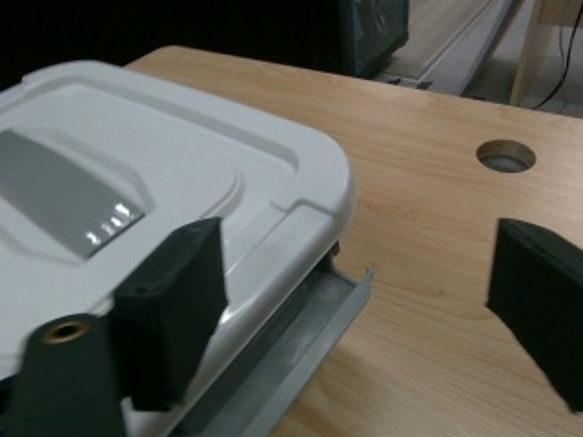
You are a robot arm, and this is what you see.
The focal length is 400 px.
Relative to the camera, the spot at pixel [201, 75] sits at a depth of 55 cm.
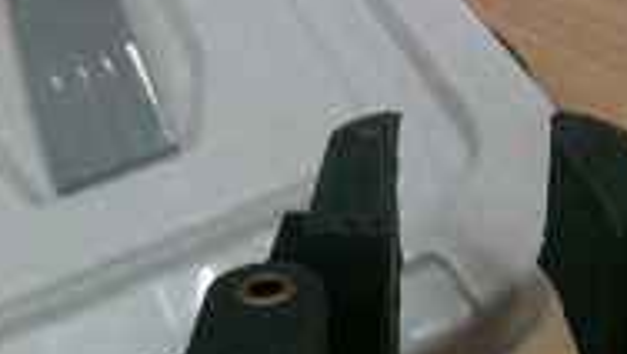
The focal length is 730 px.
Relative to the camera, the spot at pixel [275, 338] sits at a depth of 6 cm.
